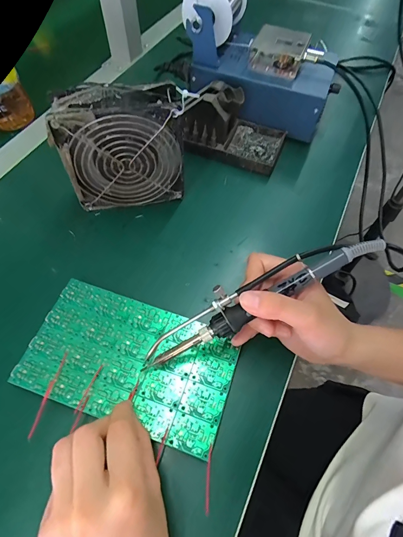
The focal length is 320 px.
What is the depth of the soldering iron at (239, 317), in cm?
24.6
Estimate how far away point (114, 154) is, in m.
0.312
